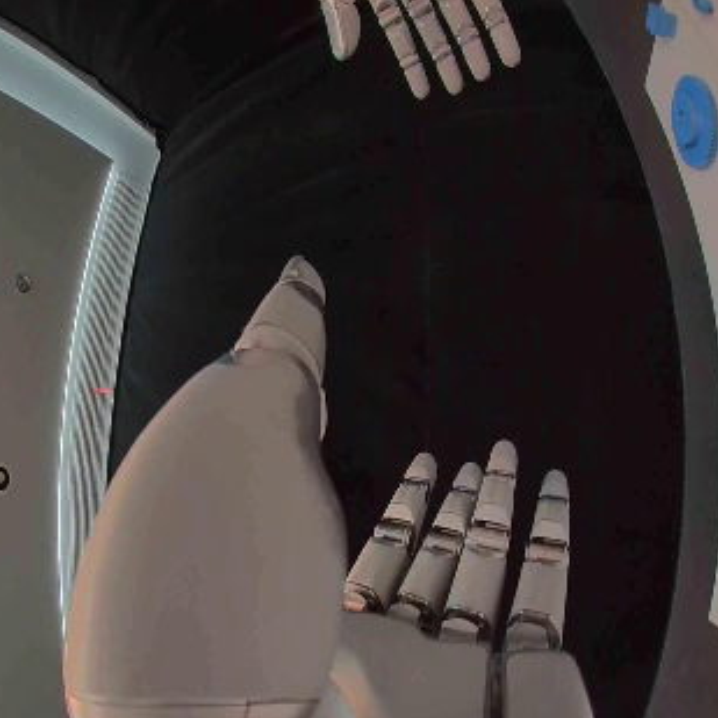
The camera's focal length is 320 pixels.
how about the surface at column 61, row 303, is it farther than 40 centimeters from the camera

yes

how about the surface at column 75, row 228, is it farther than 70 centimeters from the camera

yes

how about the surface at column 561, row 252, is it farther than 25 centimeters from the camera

yes

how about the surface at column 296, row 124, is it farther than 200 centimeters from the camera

no

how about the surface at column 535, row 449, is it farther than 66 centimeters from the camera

no

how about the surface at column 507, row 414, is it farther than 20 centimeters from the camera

yes

